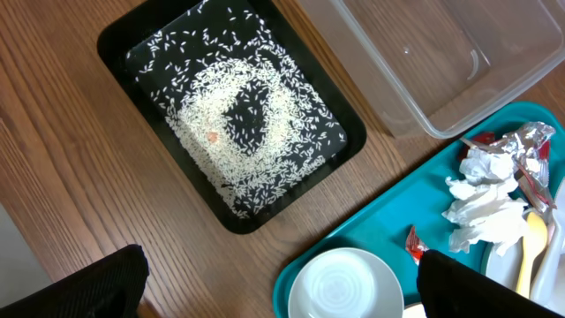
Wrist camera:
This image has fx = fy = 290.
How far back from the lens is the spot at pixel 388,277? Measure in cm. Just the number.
32.6
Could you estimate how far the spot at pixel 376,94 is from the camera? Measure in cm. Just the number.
31.1
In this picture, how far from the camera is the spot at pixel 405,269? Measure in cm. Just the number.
34.6
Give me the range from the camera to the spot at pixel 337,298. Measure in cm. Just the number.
33.8
